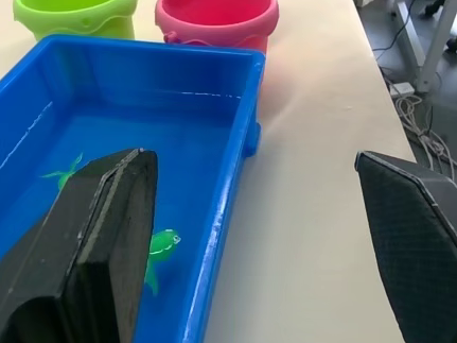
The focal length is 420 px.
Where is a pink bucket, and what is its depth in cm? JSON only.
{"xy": [232, 1], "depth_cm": 36.9}
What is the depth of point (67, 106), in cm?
35.1
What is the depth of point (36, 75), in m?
0.311
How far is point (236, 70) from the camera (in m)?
0.318
